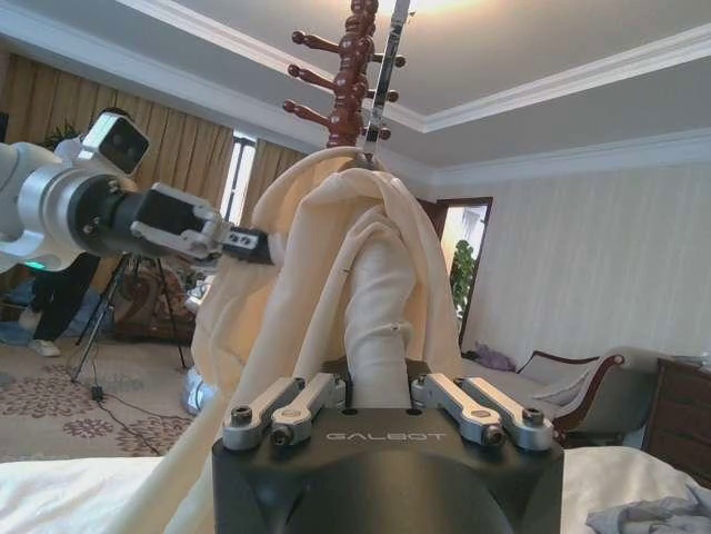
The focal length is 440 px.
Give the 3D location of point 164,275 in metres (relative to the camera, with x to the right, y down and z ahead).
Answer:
(-1.507, 0.042, 3.515)

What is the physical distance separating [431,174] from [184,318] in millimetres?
3391

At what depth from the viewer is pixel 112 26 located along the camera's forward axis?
125.74 inches

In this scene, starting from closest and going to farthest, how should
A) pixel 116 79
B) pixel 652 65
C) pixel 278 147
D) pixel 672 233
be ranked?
pixel 652 65, pixel 672 233, pixel 116 79, pixel 278 147

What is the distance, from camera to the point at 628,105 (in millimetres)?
2827

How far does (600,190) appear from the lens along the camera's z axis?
3.546 m

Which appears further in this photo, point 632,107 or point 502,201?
point 502,201

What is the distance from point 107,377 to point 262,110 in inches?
110.17

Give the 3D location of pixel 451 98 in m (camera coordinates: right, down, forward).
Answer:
(0.840, -1.427, 3.593)

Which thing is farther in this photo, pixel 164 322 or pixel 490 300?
pixel 490 300

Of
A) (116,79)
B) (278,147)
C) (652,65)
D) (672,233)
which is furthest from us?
(278,147)

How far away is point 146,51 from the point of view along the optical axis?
11.682ft

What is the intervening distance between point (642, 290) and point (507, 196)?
1.658m

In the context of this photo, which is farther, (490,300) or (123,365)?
(490,300)

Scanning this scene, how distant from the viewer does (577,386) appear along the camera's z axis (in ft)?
9.174

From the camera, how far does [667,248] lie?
9.999ft

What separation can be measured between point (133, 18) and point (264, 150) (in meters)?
2.000

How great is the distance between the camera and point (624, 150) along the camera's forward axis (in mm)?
3427

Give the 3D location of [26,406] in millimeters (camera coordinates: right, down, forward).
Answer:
(-1529, 643, 2025)

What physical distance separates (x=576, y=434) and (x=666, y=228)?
1607 millimetres

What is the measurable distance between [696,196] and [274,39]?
3175mm

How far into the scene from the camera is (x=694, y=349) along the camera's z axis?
9.192 feet

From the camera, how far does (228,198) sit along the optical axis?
15.046 ft
